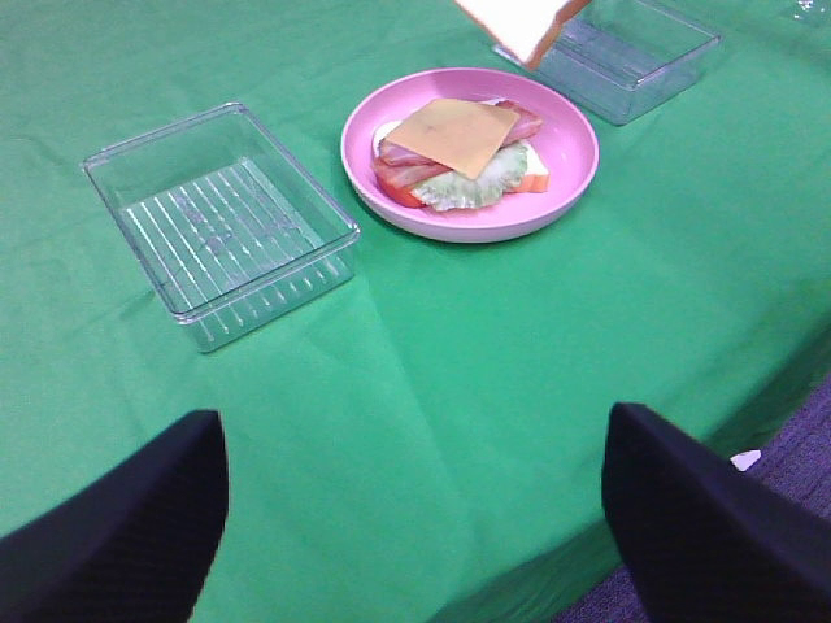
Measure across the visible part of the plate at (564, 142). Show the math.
True size ≈ 20.7 cm
Opposite edges: (342, 155), (597, 155)
Apparent size = 597 − 342 = 255 px
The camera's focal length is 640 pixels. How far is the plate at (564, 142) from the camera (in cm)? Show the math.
Distance from the camera = focal length × true size / apparent size = 640 × 20.7 / 255 = 52.0 cm
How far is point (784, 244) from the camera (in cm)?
49.2
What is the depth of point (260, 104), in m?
0.615
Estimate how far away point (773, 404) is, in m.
0.465
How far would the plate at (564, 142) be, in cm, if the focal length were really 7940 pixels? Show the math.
Distance from the camera = focal length × true size / apparent size = 7940 × 20.7 / 255 = 644.5 cm
